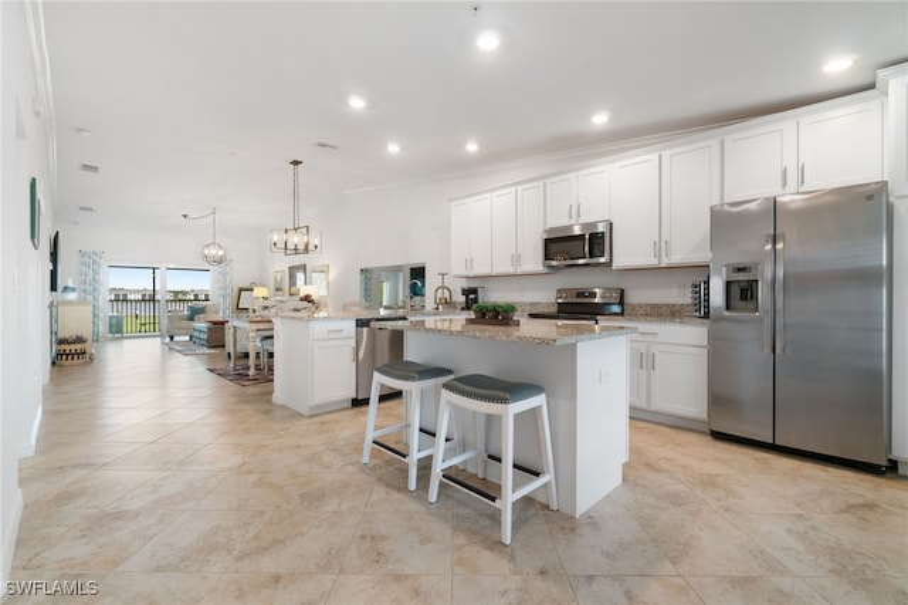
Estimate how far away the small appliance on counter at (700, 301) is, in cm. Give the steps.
Opposite edges: (700, 279), (699, 318)
Actual span ≈ 31.4 cm
Apparent span = √((700 - 699)² + (318 - 279)²) = 39 px
Focal length ≈ 400 px
Depth = focal length × actual span / apparent span = 400 × 31.4 / 39 = 322.1 cm
